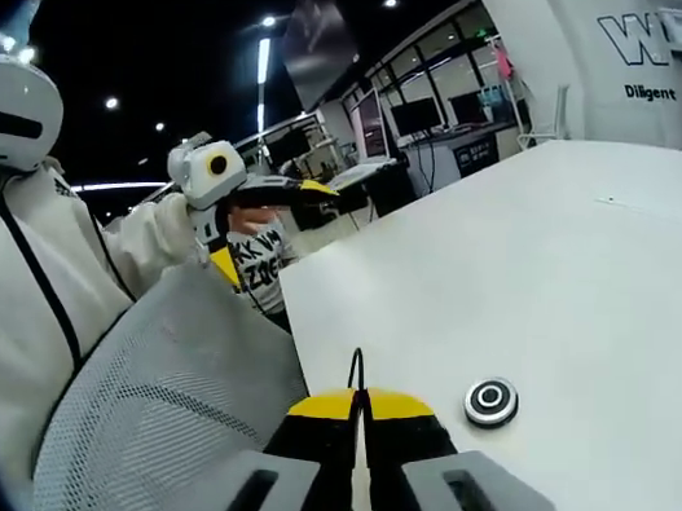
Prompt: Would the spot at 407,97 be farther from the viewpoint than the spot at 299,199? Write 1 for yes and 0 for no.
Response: 1

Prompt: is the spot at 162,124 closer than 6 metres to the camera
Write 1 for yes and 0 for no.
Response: 1

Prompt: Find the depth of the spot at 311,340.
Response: 0.360 metres

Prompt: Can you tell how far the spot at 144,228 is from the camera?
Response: 0.320 metres

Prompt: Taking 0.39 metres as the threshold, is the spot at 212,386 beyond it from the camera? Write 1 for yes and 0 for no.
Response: 0

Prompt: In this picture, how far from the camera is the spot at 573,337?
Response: 0.177 metres

